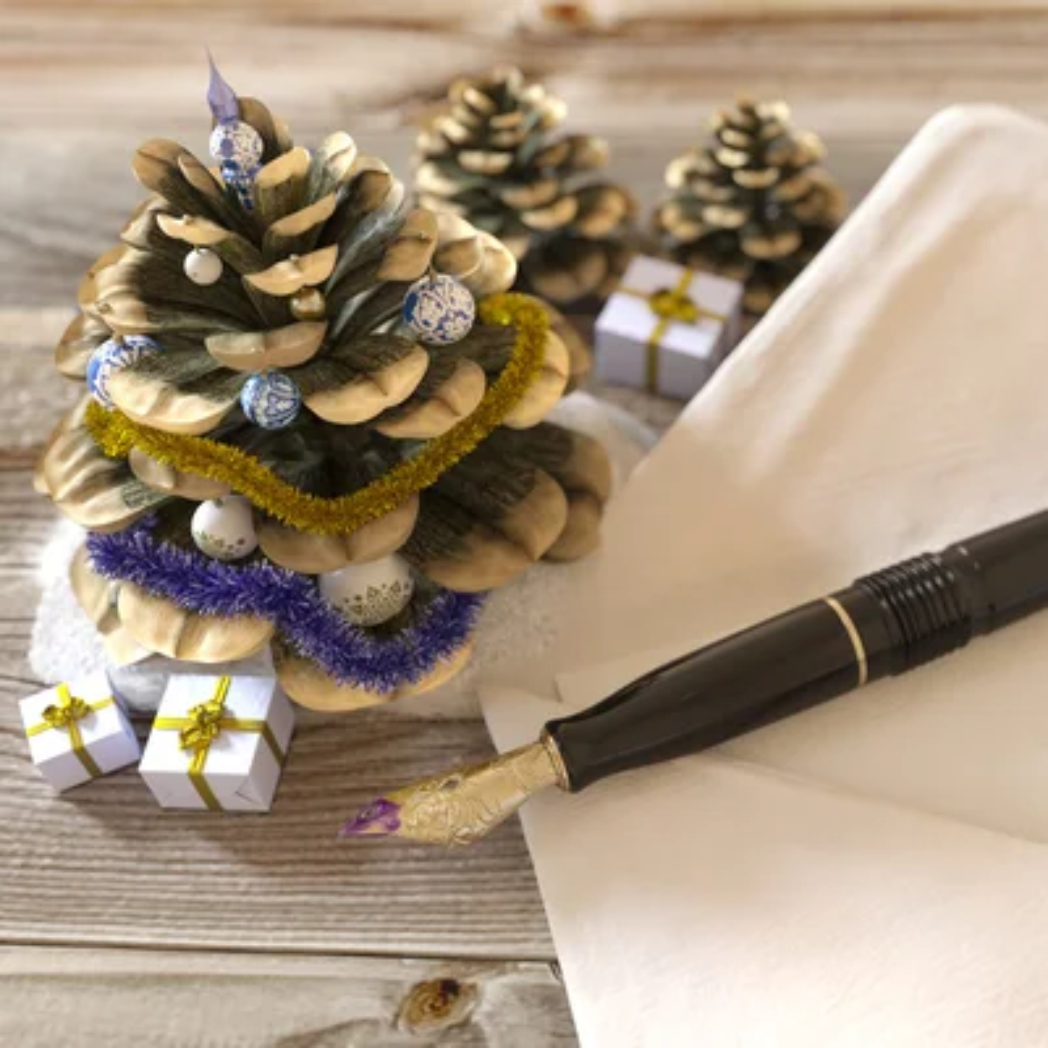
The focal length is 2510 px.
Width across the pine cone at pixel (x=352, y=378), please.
Around 0.06 m, I'd say.

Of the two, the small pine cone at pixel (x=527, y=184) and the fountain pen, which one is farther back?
The small pine cone, by depth.

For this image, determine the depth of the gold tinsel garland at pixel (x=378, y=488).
Close to 0.28 m.

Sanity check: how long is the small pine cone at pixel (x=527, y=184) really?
Looks like 0.04 m.

